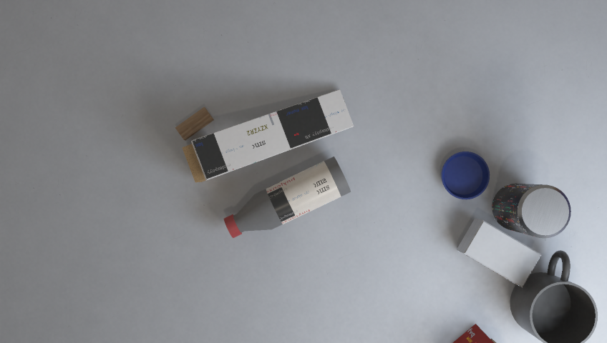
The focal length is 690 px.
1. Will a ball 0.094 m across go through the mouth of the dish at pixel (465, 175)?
No.
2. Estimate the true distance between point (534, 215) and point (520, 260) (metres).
0.100
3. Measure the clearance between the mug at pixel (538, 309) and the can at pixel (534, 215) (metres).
0.039
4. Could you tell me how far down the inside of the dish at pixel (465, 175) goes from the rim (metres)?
0.014
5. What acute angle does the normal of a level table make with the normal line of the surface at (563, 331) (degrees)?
90
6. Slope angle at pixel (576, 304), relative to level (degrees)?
90
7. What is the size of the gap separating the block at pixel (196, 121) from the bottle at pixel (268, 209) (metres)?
0.119
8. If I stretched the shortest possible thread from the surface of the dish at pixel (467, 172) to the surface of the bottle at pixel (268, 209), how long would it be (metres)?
0.127
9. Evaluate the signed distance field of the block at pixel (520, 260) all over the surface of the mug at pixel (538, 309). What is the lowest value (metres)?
0.006
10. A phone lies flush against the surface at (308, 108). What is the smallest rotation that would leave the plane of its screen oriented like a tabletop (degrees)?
17
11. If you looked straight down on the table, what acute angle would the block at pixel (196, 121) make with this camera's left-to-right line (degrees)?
36
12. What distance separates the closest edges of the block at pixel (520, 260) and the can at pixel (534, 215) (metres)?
0.009
